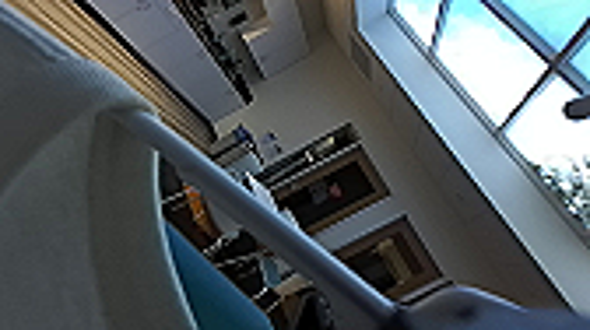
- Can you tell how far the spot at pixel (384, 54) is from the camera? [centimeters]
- 417.1 cm
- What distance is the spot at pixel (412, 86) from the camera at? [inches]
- 157.0 in
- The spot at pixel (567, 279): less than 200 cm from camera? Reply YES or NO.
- NO
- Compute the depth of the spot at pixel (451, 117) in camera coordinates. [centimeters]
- 380.0 cm
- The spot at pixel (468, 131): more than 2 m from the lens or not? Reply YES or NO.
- YES
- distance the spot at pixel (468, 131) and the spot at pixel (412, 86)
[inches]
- 34.5 in
